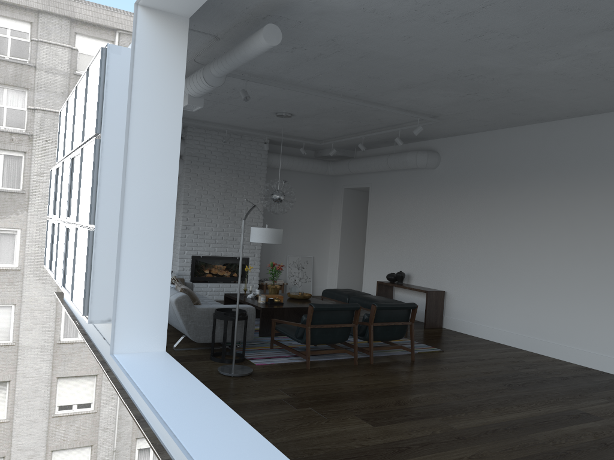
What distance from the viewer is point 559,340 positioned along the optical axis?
23.2ft

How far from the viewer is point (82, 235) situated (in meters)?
13.3

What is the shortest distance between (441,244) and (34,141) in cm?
1116

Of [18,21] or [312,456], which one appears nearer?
[312,456]

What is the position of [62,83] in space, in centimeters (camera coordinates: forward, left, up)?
(1447, 666, 399)

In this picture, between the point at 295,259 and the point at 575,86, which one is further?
the point at 295,259

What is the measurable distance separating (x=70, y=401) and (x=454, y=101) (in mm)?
13421

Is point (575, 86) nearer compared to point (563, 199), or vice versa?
point (575, 86)

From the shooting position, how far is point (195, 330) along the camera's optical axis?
588 cm

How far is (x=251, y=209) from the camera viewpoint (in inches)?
222

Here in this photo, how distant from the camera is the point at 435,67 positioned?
540 cm

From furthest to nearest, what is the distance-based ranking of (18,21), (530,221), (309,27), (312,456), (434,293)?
(18,21), (434,293), (530,221), (309,27), (312,456)

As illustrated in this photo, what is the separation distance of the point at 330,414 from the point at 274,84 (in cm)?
378

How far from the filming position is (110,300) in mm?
4549

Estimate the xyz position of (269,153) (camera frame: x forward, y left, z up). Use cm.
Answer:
(1079, 76, 156)

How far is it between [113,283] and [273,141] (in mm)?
6810

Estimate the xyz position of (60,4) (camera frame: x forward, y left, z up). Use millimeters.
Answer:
(14382, 6657, 6106)

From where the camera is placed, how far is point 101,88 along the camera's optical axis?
447cm

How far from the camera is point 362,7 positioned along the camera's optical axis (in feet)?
13.4

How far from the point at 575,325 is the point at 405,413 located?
3604 millimetres

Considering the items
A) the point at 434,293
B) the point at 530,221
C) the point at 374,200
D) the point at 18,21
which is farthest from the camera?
the point at 18,21

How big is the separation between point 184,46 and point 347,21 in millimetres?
1481

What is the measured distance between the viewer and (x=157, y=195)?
140 inches
